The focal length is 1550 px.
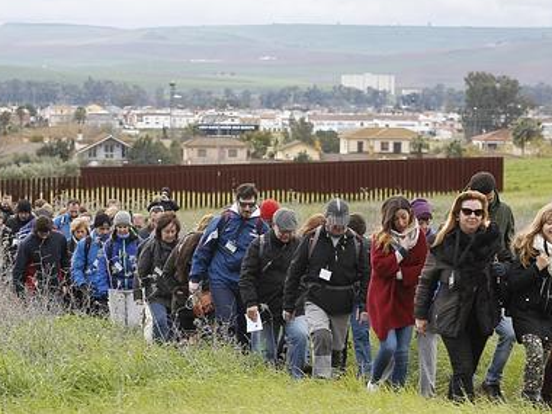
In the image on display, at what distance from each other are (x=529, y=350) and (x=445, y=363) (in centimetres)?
231

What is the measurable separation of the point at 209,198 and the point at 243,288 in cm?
3305

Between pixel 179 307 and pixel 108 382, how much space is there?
2623mm

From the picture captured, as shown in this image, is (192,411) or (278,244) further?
(278,244)

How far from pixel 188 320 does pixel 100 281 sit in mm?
2077

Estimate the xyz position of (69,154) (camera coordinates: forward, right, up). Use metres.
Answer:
(75.22, -10.04, 2.54)

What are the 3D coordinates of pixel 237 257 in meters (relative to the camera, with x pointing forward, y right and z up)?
(13.69, -0.34, -0.45)

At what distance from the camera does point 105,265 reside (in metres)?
16.1

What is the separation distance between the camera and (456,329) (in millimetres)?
11292

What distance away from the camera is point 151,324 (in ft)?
47.2

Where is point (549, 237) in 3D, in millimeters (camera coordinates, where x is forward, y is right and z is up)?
(11123, 1961, -219)

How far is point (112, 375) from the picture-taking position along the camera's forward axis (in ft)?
38.6

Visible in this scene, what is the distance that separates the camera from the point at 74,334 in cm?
1313

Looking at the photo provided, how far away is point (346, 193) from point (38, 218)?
31627 mm

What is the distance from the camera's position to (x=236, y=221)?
45.1ft

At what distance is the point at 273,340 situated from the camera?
13.7 metres

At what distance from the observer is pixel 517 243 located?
11.2 meters

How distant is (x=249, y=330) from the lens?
42.7 feet

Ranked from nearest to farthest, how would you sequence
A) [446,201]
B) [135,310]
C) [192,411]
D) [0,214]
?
[192,411] → [135,310] → [0,214] → [446,201]

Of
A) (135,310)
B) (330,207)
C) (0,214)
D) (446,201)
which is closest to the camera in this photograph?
(330,207)

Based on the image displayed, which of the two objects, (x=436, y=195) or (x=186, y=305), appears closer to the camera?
(x=186, y=305)

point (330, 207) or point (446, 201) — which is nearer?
point (330, 207)

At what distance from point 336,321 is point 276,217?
1.05m
